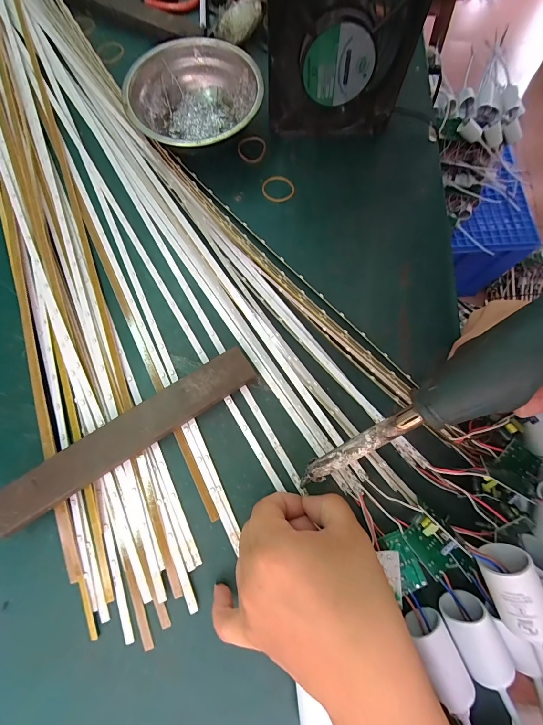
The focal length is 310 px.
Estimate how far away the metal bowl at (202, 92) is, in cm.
30.1
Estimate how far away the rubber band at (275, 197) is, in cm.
30.6
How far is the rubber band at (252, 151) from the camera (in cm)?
31.4
